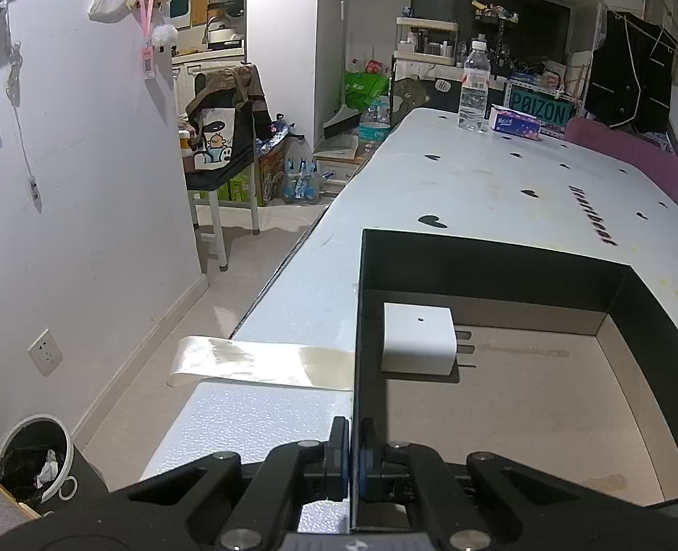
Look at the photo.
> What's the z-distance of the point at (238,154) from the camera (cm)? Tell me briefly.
Maybe 142 cm.
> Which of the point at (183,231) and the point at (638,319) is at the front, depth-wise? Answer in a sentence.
It's the point at (638,319).
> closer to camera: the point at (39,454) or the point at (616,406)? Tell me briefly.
Closer: the point at (616,406)
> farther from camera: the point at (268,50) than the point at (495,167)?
yes
